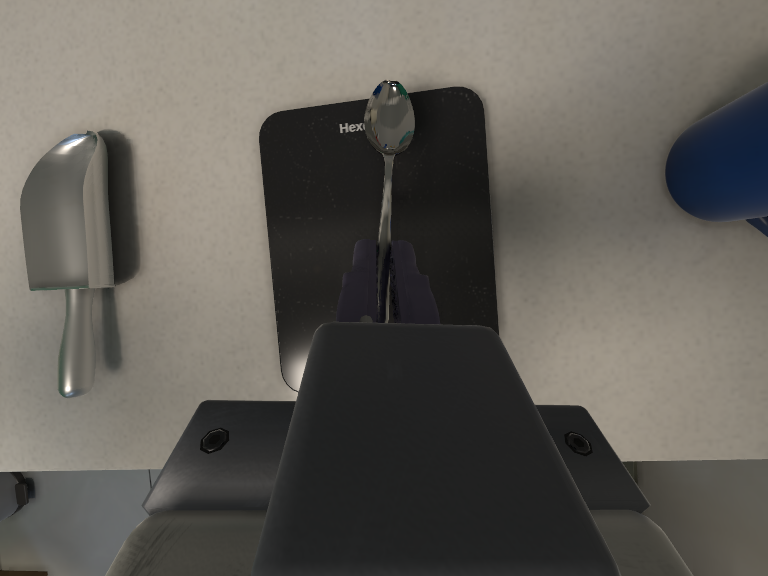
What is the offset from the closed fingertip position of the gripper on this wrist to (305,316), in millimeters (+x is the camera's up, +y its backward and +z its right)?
(-41, -69, -61)

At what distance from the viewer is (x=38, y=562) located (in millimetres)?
1377

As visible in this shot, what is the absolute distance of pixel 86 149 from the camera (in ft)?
0.869

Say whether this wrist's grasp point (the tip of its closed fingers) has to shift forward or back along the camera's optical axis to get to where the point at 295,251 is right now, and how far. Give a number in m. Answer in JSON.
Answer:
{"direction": "forward", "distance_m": 0.067}

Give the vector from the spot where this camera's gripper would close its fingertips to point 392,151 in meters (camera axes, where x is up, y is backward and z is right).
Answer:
(0.059, -0.006, 0.005)

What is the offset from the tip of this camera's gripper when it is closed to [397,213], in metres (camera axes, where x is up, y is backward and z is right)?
(0.036, -0.058, 0.010)

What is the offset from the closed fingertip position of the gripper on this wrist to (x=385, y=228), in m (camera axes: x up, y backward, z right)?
(0.014, 0.001, 0.001)

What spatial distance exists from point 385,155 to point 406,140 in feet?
0.062

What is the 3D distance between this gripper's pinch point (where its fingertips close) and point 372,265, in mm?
32

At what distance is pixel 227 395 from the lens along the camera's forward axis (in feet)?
0.871

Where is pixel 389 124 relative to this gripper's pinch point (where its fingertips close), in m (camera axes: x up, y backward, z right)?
(0.077, -0.011, 0.004)

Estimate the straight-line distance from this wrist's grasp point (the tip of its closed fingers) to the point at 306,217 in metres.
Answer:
0.094

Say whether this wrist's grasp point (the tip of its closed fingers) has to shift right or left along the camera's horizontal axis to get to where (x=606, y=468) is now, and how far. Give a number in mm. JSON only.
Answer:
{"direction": "right", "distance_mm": 40}

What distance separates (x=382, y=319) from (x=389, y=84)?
13.4 cm

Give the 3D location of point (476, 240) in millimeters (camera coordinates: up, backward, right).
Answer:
(34, -221, 67)

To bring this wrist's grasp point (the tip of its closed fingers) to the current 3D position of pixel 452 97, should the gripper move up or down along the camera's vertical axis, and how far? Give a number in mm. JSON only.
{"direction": "up", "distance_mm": 118}

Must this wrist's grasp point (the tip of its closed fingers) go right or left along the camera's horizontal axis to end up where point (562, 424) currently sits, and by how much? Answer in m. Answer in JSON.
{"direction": "right", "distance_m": 0.036}

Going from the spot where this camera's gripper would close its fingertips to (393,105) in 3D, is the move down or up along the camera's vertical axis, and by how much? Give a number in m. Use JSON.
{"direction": "up", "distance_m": 0.088}

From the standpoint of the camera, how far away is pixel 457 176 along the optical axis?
22.0cm
